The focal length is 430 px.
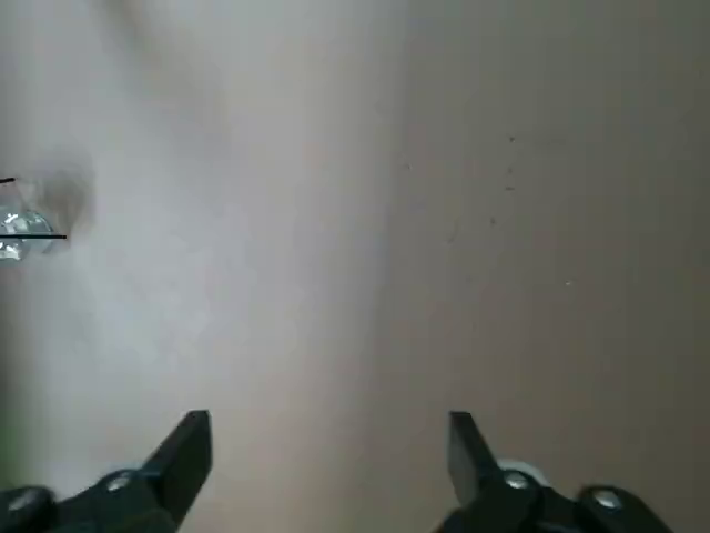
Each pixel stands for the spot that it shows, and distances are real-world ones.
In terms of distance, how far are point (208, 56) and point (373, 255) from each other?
325 millimetres

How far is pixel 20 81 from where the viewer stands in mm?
585

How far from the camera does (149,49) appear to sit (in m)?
0.546

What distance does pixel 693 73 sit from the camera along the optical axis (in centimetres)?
44.7

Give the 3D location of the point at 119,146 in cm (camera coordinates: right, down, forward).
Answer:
(-32.0, -16.5, 57.5)

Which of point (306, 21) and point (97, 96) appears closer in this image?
point (306, 21)

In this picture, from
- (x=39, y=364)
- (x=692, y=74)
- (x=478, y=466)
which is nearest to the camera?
(x=478, y=466)

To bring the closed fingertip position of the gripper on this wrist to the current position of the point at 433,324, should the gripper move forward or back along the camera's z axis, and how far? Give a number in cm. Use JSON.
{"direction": "forward", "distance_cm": 38.4}

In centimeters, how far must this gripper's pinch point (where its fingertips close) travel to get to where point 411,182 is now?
40.1

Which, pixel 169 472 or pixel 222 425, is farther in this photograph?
pixel 222 425

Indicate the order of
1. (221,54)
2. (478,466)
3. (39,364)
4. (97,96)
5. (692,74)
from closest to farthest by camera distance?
(478,466)
(692,74)
(221,54)
(97,96)
(39,364)

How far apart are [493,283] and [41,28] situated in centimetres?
67.4

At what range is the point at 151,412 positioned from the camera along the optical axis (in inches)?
25.05

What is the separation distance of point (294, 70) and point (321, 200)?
15.9 centimetres

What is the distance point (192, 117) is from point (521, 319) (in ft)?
1.594

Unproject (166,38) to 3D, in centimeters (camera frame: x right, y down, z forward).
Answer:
(-24.0, -29.2, 54.0)

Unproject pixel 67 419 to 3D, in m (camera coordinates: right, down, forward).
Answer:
(-0.453, 0.236, 0.666)

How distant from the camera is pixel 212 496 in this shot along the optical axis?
641mm

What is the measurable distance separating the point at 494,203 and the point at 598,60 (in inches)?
7.26

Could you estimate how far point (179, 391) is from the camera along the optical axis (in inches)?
24.48

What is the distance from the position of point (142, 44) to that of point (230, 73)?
12.6 cm

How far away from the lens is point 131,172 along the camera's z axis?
1.898 feet

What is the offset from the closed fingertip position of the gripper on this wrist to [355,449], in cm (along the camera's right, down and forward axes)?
(0.7, 19.3, 43.1)

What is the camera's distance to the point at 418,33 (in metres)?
0.488

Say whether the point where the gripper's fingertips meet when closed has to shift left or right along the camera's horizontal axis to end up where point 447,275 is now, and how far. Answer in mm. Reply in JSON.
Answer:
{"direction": "right", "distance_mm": 120}

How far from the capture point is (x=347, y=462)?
0.592 meters

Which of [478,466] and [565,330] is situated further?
[565,330]
